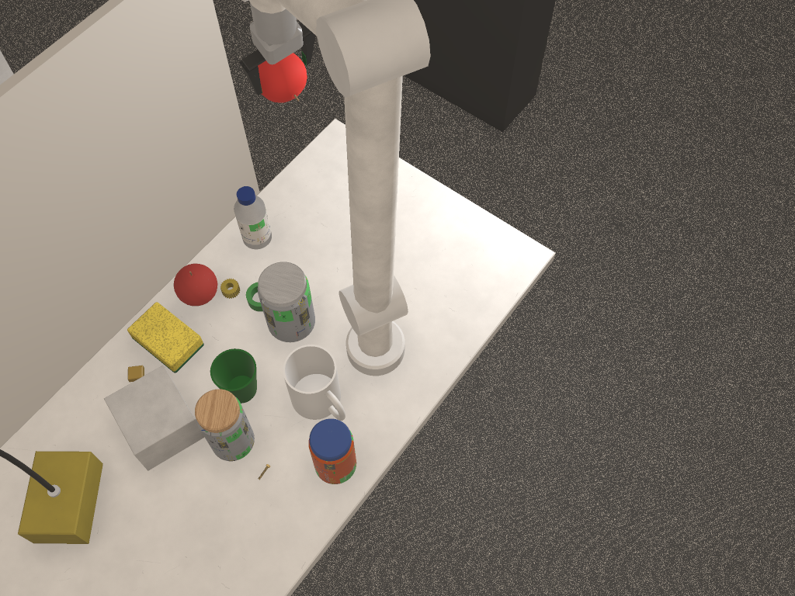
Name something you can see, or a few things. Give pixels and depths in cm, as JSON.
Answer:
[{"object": "jar", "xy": [332, 451], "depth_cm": 120.5}, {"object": "bottle", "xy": [252, 219], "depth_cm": 142.9}]

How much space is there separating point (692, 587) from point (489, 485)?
0.545m

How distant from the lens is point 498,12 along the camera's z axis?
7.744 feet

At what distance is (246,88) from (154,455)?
1.811m

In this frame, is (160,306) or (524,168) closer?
(160,306)

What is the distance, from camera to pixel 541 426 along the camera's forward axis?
7.478ft

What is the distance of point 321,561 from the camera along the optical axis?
2.113m

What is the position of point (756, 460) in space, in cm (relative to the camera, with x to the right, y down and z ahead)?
(94.1, 42.6, 223.5)

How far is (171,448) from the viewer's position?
1.309m

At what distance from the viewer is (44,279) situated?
1686mm

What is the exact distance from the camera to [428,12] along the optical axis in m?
2.545

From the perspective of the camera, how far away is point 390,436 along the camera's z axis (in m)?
1.348

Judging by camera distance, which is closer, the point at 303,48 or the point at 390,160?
the point at 390,160

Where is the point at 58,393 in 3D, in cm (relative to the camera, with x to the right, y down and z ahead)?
(-54.9, 15.4, 138.2)

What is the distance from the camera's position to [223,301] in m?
1.462

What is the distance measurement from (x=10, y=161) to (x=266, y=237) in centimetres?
44.6

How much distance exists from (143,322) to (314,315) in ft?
0.922

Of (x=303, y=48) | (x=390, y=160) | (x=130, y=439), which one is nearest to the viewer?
(x=390, y=160)
